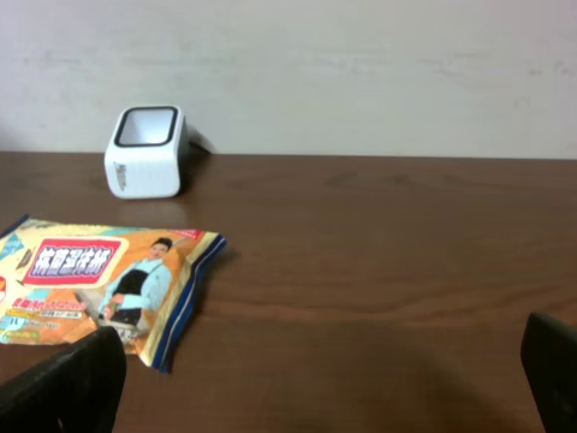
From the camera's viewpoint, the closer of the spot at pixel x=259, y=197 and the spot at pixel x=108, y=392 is the spot at pixel x=108, y=392.
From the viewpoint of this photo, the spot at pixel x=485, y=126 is 56 cm away.
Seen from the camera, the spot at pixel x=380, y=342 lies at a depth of 30 cm.
